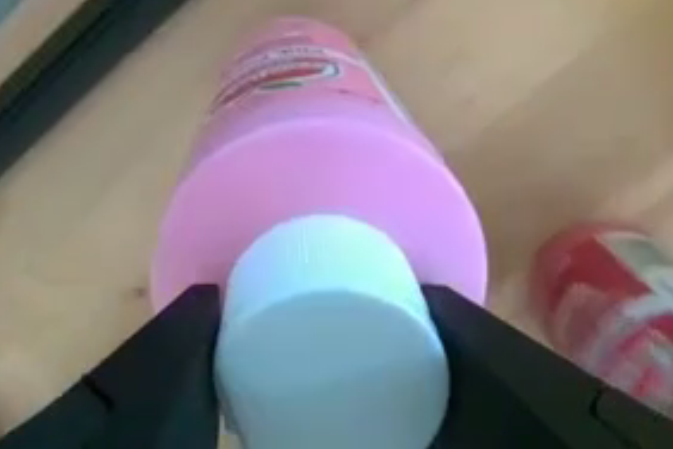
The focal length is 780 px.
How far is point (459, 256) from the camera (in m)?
0.108
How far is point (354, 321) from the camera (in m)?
0.084
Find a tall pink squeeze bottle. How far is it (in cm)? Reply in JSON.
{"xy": [640, 321], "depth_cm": 19.3}
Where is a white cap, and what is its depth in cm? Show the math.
Pixel: (332, 357)
Endpoints: (220, 395), (428, 315)
Apparent size = √((428 - 220)² + (395 - 315)²) = 223 px
True size ≈ 2.5 cm
Depth = focal length · true size / apparent size = 780 · 2.5 / 223 = 8.7 cm
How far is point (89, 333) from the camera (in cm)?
30.0
